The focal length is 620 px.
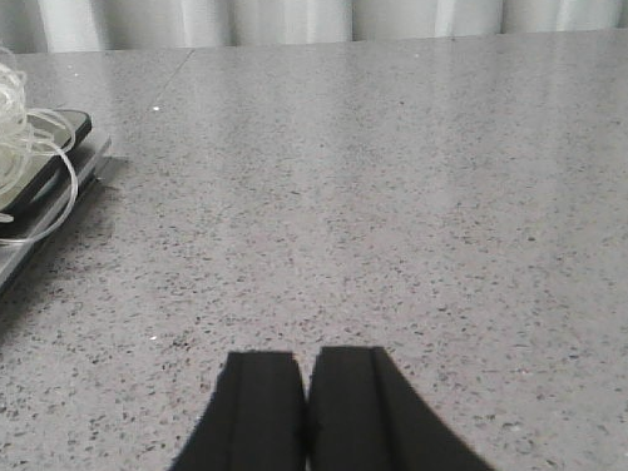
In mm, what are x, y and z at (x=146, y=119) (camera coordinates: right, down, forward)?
(-128, -88, 466)

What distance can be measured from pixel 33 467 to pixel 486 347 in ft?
0.52

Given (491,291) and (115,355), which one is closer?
(115,355)

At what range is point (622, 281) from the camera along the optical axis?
264mm

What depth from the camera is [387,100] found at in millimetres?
484

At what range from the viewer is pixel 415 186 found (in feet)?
1.15

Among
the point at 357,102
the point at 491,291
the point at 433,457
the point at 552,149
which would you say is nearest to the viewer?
the point at 433,457

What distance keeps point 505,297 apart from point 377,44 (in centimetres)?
44.7

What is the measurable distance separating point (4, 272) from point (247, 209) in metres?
0.13

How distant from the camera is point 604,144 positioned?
15.39 inches

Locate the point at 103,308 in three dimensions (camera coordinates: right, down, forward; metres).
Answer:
(-0.089, 0.031, 0.259)

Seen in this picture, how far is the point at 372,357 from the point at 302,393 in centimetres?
1.4

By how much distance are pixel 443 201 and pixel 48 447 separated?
0.22 meters

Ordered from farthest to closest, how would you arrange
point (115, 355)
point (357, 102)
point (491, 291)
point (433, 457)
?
point (357, 102), point (491, 291), point (115, 355), point (433, 457)

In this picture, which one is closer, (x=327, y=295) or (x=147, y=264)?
(x=327, y=295)

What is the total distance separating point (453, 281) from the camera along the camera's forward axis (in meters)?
0.27

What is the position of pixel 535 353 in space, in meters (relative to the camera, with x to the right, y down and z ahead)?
(0.080, 0.043, 0.227)

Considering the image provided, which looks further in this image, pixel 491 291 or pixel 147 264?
pixel 147 264

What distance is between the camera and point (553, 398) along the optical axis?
0.682 ft

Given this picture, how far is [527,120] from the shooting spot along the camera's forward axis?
16.96 inches

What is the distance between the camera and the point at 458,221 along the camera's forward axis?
12.35 inches

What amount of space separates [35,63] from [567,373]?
0.60 meters

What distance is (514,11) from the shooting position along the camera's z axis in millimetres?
670
